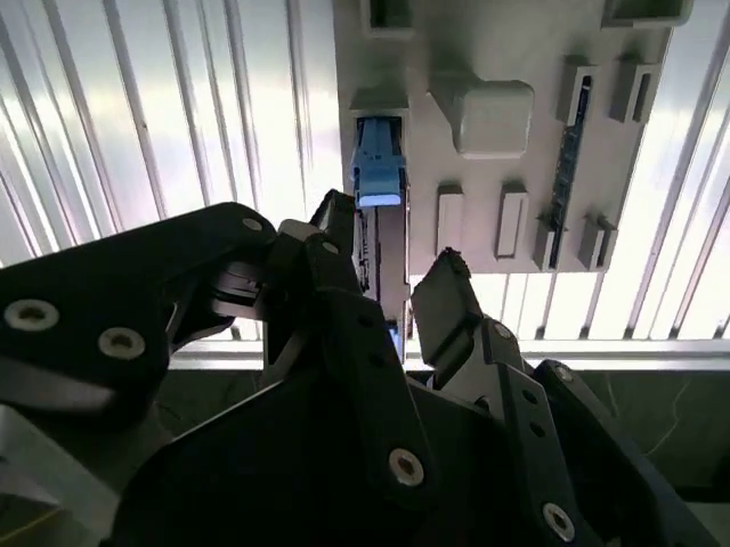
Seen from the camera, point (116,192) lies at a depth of 36cm.
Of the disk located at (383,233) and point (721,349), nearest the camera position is the disk located at (383,233).
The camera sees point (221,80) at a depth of 31cm.
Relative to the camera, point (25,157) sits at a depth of 35cm.
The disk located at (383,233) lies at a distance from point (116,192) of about 27cm.
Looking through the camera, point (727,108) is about 31cm away.
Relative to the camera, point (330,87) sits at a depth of 31cm.
